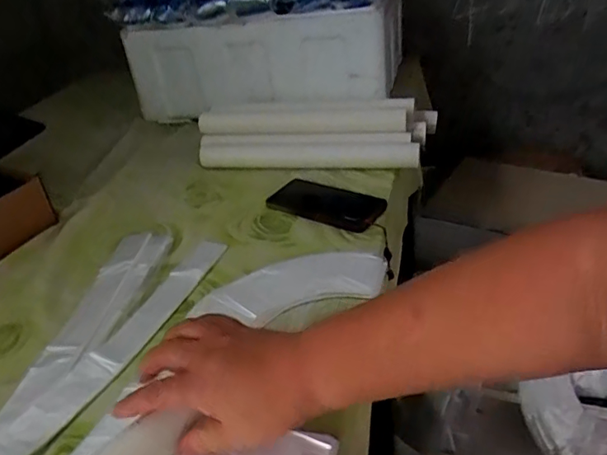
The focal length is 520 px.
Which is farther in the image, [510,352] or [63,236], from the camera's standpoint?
[63,236]

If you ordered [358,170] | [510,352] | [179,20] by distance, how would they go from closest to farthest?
[510,352], [358,170], [179,20]

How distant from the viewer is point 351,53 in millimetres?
931

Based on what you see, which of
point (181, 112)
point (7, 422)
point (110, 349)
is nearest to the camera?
point (7, 422)

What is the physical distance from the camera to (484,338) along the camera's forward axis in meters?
0.327

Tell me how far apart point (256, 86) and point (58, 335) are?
58.9 cm

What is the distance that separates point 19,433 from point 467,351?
0.389 metres

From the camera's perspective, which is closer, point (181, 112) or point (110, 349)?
point (110, 349)

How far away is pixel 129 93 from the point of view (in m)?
1.052

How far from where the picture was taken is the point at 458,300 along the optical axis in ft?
1.071

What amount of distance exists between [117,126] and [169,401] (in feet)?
2.589

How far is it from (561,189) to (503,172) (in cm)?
17.2

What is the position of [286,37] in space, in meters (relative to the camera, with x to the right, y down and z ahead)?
(-0.030, -0.335, 0.914)

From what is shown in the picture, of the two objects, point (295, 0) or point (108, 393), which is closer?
point (108, 393)

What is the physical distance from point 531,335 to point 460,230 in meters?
0.874

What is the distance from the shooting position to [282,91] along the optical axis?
0.982 m

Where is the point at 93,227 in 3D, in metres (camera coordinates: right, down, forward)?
(-0.297, -0.001, 0.736)

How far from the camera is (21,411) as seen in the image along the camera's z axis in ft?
1.558

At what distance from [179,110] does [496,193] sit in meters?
0.831

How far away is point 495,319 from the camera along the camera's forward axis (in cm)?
32.2

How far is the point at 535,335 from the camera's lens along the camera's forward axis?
321mm

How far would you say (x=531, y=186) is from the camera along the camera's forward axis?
1.346m

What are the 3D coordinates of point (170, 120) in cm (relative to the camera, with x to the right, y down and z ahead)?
(-27.4, -22.0, 107.0)
